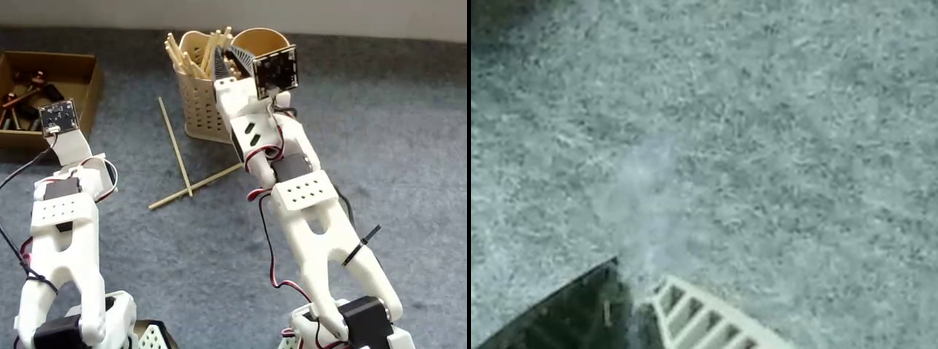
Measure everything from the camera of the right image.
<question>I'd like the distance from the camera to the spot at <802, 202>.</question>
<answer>18.2 cm</answer>
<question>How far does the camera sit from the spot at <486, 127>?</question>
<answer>18.1 cm</answer>
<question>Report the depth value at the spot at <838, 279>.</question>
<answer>18.0 cm</answer>
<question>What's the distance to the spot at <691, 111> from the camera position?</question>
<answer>18.3 cm</answer>
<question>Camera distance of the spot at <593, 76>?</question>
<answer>18.3 cm</answer>
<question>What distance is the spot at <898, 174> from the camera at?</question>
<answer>18.4 cm</answer>
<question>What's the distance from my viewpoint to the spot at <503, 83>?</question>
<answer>18.2 cm</answer>
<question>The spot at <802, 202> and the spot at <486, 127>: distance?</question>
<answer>7.5 cm</answer>
